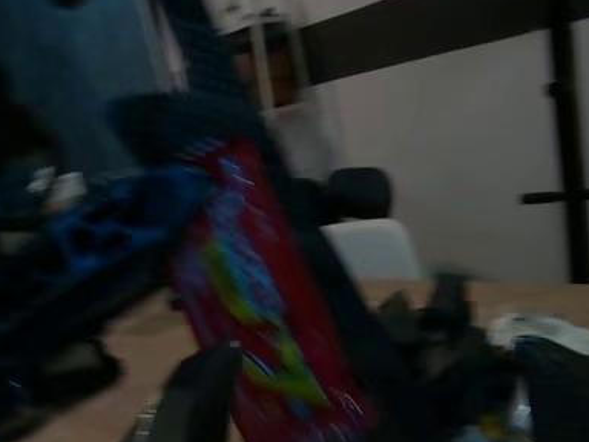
Could you estimate how far point (347, 280) is from the camera, in cm? Digits only.
14.6

Point (319, 229) is how far from the camera, in cm? Digits only.
14.7

depth from camera for point (117, 273)
Report lengths in cm. Digits only.
14.9

How far back from the lens is point (39, 266), in cm? Digits only.
15.0

